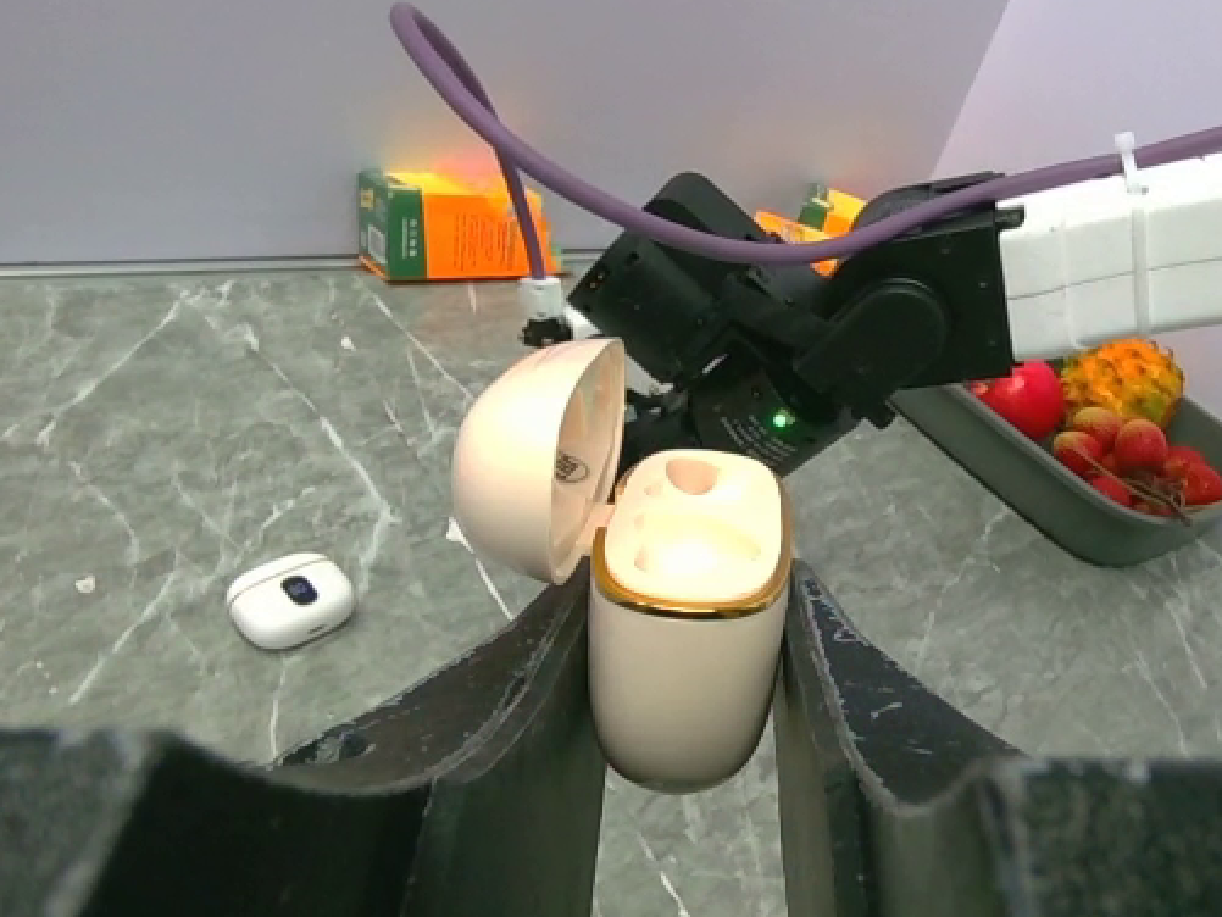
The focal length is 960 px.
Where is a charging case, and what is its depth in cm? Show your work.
Pixel: (689, 552)
Edge pixels: (525, 357), (762, 726)
Size in the image = sqrt((762 - 525)^2 + (726 - 357)^2) = 439 px
Actual size ≈ 5.4 cm
Depth = focal length * actual size / size in the image = 960 * 5.4 / 439 = 11.8 cm
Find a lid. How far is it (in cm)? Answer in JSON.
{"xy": [537, 445], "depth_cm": 10.4}
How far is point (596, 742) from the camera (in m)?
0.116
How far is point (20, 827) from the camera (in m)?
0.033
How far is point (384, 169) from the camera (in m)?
0.737
